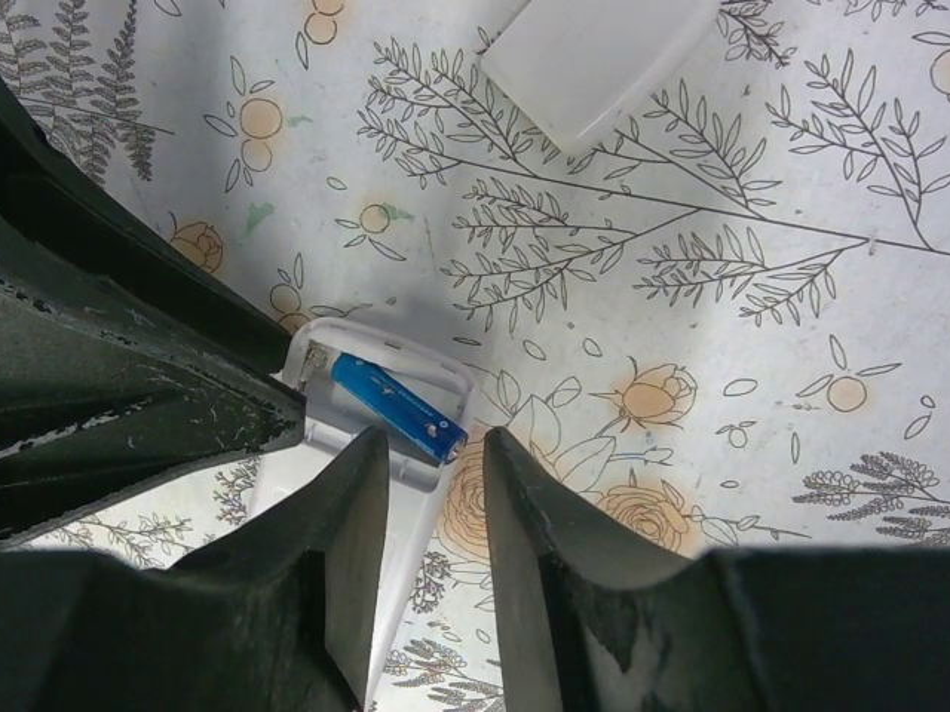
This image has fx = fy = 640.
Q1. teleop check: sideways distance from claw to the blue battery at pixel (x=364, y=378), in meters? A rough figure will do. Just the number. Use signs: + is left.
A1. 0.02

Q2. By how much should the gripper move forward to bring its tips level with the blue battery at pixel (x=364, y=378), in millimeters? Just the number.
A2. 25

